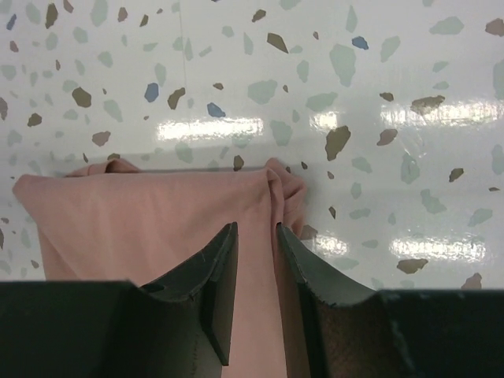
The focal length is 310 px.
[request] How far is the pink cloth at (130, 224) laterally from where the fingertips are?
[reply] 9.0 centimetres left
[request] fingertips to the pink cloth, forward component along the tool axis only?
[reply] about 4.2 centimetres
